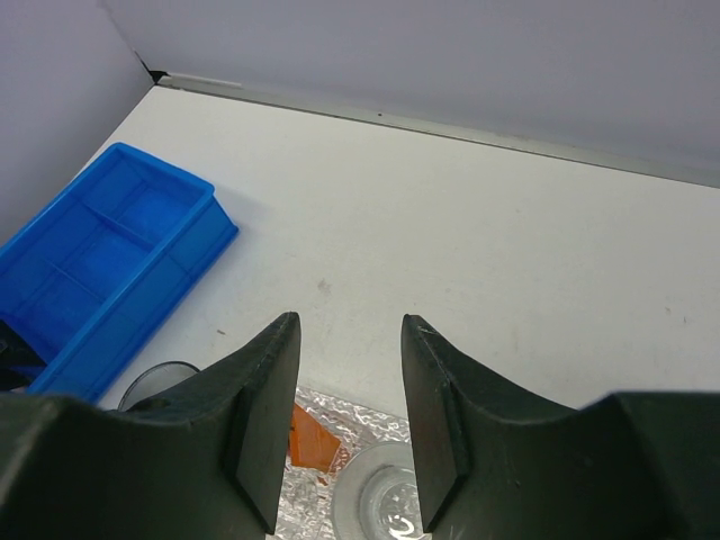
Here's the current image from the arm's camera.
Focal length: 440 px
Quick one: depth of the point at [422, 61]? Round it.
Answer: 56cm
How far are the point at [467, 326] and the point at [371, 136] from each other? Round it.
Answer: 31cm
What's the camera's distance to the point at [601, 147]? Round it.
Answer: 55cm
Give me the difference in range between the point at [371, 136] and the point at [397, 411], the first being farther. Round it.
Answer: 19cm
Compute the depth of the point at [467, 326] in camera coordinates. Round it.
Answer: 46cm
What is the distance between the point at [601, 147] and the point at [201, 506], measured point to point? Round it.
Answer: 61cm
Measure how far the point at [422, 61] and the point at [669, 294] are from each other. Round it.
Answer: 39cm
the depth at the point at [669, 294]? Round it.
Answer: 43cm
